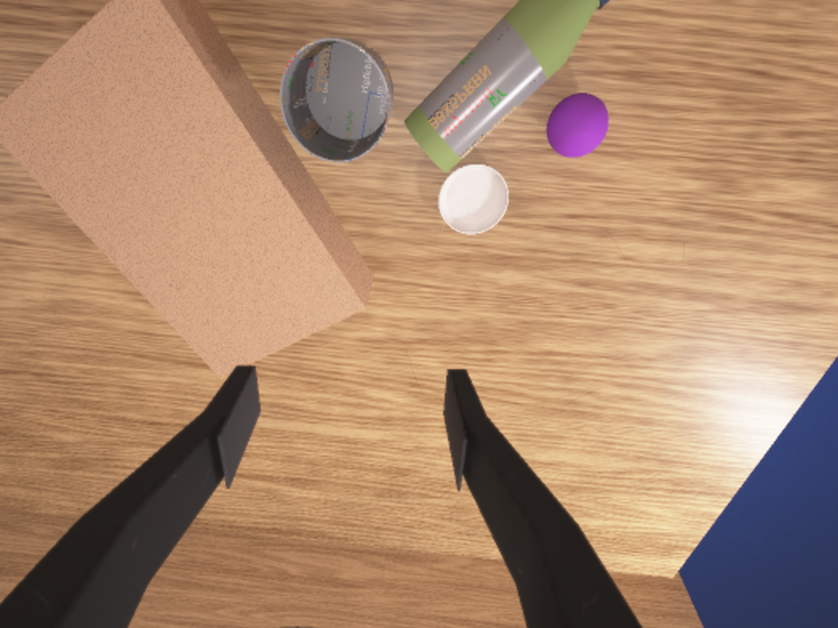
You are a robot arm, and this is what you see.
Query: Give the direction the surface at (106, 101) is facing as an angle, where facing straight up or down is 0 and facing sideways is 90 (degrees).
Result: 0
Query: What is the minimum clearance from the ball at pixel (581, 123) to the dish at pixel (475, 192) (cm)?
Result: 4.2
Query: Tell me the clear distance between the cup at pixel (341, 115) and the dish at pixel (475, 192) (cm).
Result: 6.4
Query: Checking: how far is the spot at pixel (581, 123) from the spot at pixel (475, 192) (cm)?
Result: 9.6
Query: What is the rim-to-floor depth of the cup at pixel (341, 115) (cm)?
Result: 6.4
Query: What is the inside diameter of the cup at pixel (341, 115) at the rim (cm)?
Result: 7.0
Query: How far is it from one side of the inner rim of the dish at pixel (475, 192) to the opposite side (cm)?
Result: 5.5
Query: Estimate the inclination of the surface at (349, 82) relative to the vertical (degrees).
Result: 90
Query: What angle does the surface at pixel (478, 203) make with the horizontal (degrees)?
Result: 0
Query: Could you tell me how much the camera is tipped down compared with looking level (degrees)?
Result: 60
